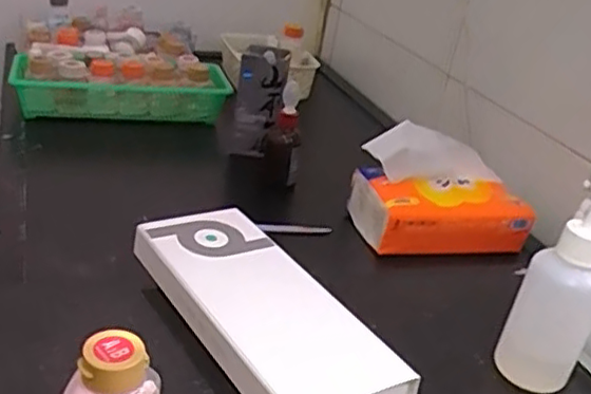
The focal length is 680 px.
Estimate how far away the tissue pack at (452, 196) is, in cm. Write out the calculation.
Endpoints: (346, 209), (532, 209)
Real span ≈ 20.3 cm
Span in the image = 532 - 346 = 186 px
Depth = focal length * real span / span in the image = 680 * 20.3 / 186 = 74.2 cm
